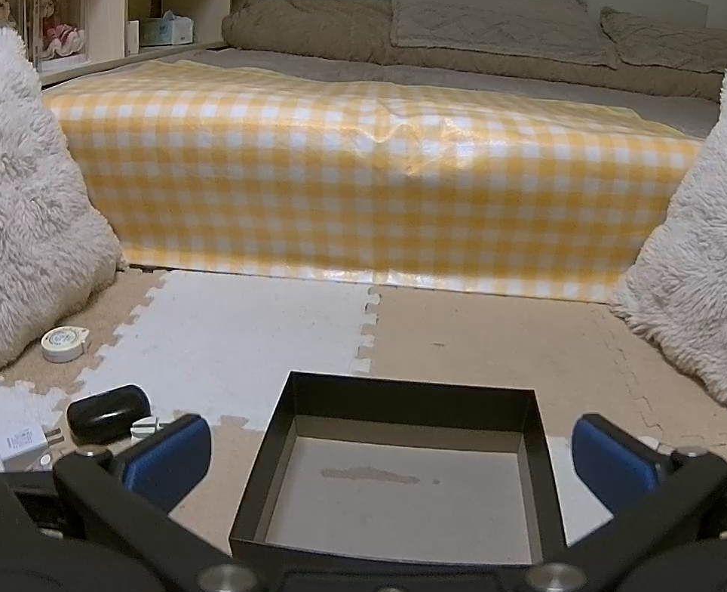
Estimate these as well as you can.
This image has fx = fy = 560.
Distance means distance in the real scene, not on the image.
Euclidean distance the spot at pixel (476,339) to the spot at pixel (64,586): 603 mm
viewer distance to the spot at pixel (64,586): 48 mm
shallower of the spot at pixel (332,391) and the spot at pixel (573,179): The spot at pixel (332,391)
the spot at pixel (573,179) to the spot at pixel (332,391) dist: 390 mm
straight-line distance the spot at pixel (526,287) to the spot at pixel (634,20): 1535 mm
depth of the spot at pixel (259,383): 543 mm
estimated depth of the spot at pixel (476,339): 629 mm
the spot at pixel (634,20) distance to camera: 1658 mm
